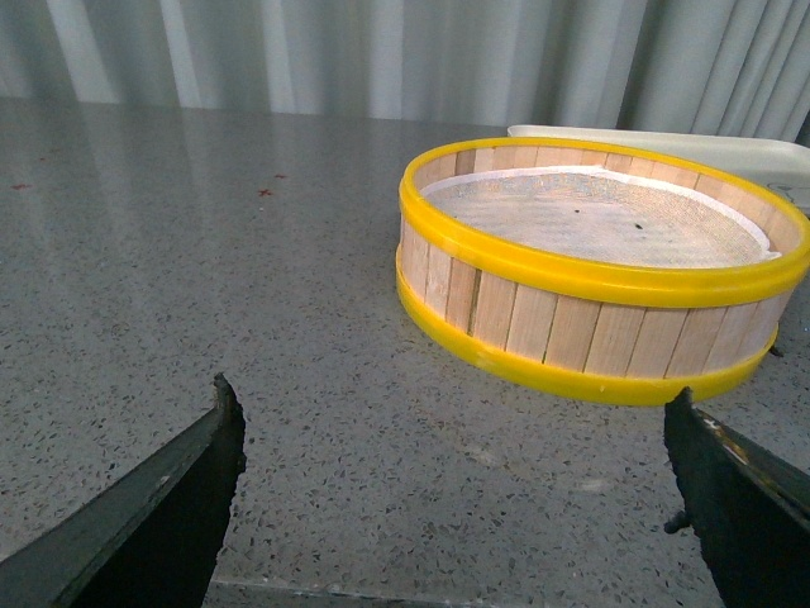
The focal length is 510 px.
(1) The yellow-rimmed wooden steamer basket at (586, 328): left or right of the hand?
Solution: Right, no doubt.
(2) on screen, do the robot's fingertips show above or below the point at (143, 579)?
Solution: The robot's fingertips appear above the point at (143, 579) in the image.
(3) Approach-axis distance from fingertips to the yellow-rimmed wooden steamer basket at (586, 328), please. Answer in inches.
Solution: Roughly 4.0 inches ahead of the tips.
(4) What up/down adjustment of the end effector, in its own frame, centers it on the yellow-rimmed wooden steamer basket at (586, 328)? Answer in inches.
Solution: The gripper should go 1.7 inches down.
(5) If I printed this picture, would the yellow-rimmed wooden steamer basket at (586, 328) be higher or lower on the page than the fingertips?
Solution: In the picture, the yellow-rimmed wooden steamer basket at (586, 328) appears higher than the fingertips.
